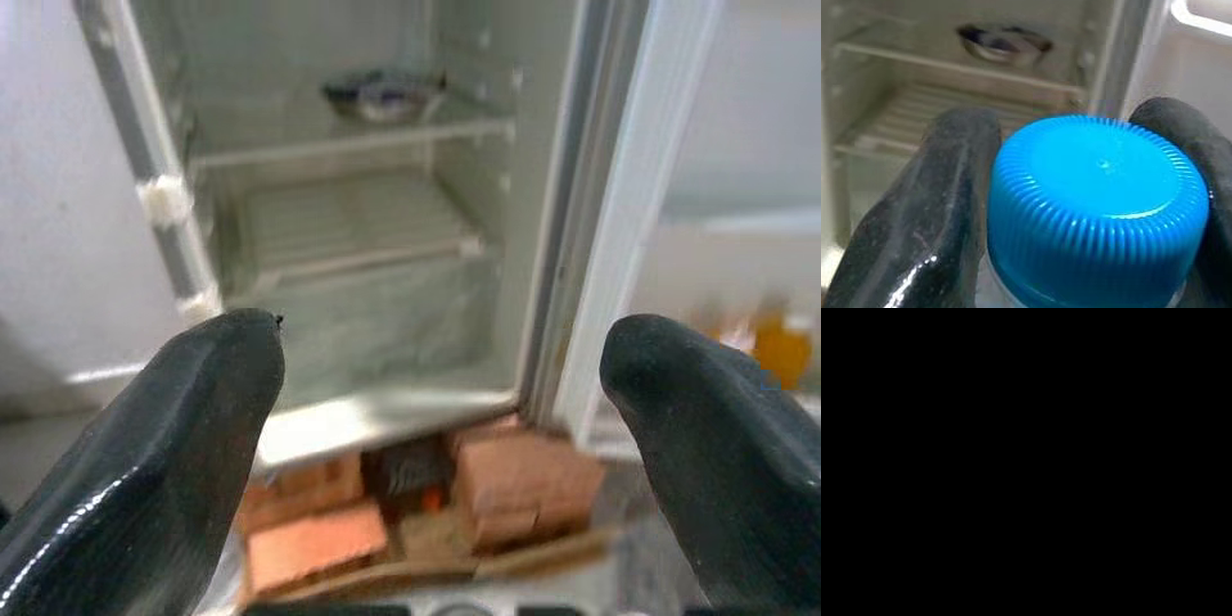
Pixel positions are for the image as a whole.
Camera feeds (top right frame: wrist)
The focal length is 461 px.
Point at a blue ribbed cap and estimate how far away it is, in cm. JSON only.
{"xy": [1099, 220], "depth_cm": 6.0}
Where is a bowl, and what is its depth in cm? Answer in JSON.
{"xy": [1003, 41], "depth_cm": 77.5}
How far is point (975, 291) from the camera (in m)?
0.073
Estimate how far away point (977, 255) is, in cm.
6.8
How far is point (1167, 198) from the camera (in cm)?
6.3
